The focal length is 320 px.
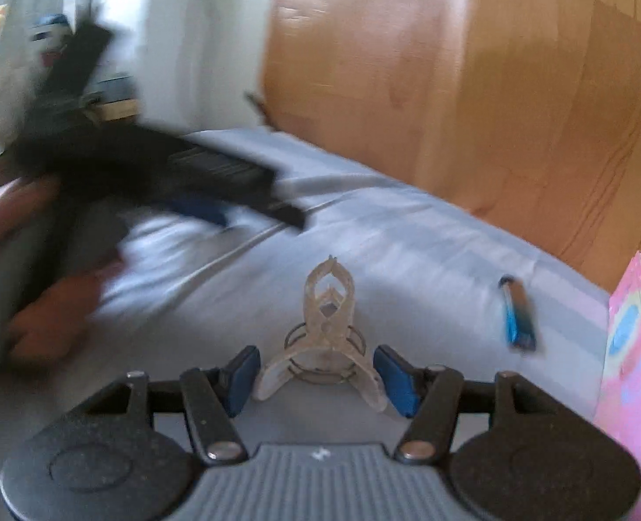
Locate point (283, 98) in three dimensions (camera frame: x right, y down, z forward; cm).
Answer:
(-6.6, -28.9, 52.8)

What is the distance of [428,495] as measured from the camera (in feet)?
0.135

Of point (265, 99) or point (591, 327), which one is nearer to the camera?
point (591, 327)

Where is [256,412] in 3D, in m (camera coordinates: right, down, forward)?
(-0.029, 0.069, 0.136)

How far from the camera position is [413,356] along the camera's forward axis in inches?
6.94

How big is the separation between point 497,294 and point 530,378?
0.088 meters

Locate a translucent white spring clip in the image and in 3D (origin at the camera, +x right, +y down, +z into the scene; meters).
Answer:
[326, 322], at (0.003, 0.026, 0.137)

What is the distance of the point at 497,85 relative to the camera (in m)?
0.307

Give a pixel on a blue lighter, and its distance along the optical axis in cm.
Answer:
(517,317), 20.2 cm

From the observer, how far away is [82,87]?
104 millimetres

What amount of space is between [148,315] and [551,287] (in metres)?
0.351

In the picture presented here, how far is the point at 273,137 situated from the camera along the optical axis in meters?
0.556

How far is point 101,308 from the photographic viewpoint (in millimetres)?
172

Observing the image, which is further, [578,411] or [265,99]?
[265,99]

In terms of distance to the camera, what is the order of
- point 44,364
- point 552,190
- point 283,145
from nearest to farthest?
point 44,364 → point 552,190 → point 283,145

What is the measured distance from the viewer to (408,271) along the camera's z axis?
24.9 centimetres

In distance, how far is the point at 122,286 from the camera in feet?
0.625

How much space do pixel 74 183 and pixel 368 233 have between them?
23.8 centimetres

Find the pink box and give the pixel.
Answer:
[633,370]

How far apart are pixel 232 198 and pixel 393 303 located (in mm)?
126
